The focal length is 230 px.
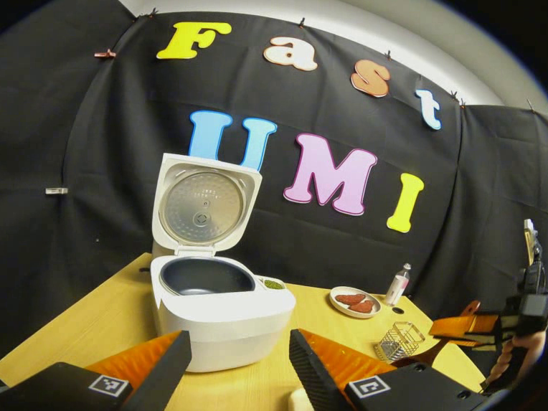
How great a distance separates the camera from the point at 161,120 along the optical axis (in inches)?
29.11

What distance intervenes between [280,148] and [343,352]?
30.84 inches

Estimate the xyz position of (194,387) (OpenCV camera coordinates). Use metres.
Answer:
(-0.121, 0.350, 0.253)

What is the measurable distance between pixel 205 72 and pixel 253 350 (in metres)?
1.01

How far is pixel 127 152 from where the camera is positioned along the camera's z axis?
0.71 meters

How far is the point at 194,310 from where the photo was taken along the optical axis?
272 millimetres

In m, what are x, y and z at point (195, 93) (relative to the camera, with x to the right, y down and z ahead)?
(-0.276, -0.496, 0.744)

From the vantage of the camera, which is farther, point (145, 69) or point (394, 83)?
point (394, 83)

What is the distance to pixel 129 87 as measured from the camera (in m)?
0.67

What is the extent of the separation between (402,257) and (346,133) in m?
0.65

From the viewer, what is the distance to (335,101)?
0.81 meters

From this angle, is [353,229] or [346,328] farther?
[353,229]

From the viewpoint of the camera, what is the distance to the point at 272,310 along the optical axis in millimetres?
322

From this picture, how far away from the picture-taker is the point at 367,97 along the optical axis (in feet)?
2.71

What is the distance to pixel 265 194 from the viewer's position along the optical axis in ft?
2.69

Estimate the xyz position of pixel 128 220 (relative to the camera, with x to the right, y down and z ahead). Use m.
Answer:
(-0.567, 0.055, 0.763)

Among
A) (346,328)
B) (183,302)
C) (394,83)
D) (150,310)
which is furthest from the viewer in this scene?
(394,83)

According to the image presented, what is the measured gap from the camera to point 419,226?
910mm

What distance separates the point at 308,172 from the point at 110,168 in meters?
0.76

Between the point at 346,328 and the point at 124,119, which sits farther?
the point at 124,119

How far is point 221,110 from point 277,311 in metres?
0.77

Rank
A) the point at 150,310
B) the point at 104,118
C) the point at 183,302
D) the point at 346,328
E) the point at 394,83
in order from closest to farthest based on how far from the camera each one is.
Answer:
the point at 183,302 < the point at 150,310 < the point at 346,328 < the point at 104,118 < the point at 394,83

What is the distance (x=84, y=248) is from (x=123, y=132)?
57.5 centimetres
